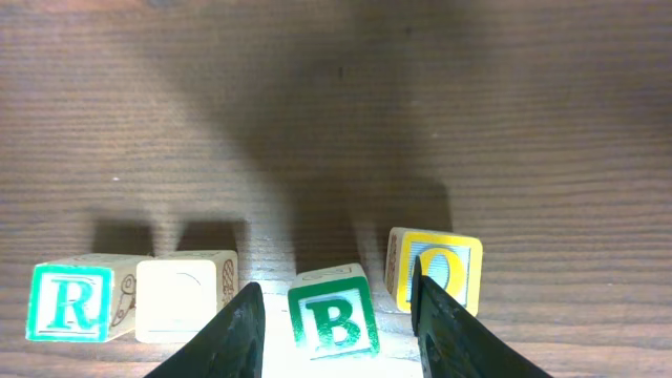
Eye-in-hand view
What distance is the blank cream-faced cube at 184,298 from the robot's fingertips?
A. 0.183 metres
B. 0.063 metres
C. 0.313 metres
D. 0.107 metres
B. 0.063 metres
